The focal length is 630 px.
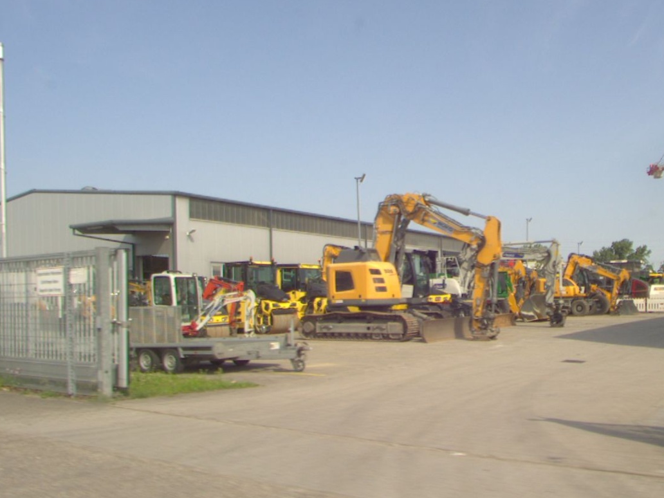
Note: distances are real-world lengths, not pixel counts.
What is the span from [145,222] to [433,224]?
967 inches

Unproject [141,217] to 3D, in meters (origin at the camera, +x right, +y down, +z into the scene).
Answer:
(-12.50, -1.89, 44.59)

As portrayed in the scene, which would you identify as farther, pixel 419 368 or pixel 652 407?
pixel 419 368

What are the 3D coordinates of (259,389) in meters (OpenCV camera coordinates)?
(-1.12, 2.15, 10.11)

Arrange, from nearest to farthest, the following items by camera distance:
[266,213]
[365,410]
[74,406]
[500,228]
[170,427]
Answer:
[170,427] < [365,410] < [74,406] < [500,228] < [266,213]

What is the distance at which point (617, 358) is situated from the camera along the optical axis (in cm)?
1413

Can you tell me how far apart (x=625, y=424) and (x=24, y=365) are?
943cm

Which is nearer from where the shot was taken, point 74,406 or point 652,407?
point 652,407

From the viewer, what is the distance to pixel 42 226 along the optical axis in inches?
2050

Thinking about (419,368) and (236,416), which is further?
(419,368)

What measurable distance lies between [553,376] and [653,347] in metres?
7.06

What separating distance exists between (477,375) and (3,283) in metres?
8.55

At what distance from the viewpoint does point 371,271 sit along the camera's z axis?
818 inches

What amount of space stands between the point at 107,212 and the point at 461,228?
109 ft

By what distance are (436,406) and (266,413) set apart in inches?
87.7

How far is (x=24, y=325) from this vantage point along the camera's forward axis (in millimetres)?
11272

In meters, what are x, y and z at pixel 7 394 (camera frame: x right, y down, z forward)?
(-4.93, 2.18, 10.30)

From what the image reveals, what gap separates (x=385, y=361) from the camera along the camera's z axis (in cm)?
1407

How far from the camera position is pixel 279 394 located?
31.4 feet

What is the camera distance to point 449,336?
796 inches

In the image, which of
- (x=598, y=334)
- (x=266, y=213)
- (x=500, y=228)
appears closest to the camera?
(x=500, y=228)

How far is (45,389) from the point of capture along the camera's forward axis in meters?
10.3

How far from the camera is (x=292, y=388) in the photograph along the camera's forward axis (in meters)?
10.1
